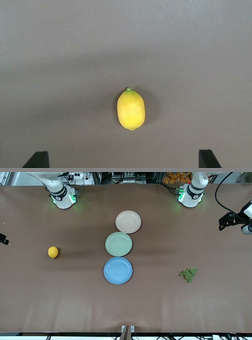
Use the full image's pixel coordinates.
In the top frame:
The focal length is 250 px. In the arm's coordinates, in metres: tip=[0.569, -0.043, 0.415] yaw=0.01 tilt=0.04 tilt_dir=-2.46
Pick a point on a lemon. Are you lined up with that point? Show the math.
Lemon: at (132, 109)
Where the gripper would land: (140, 61)
Gap right in the image ≈ -0.019 m
Gap up in the image ≈ -0.093 m
Image right, in the arm's axes = (cos(yaw), sin(yaw)) = (cos(0.01), sin(0.01)) = (1.000, 0.010)
Image up, in the arm's axes = (-sin(yaw), cos(yaw)) = (-0.010, 1.000)
Move = gap right × image right + gap up × image up = -0.019 × (1.000, 0.010) + (-0.093) × (-0.010, 1.000) = (-0.018, -0.093) m
Target = tip + move = (0.569, -0.043) + (-0.018, -0.093) = (0.551, -0.136) m
Distance to move = √((-0.018)² + (-0.093)²) = 0.095 m
Lined up (within 0.02 m)? 0.095 ≥ 0.02, so no
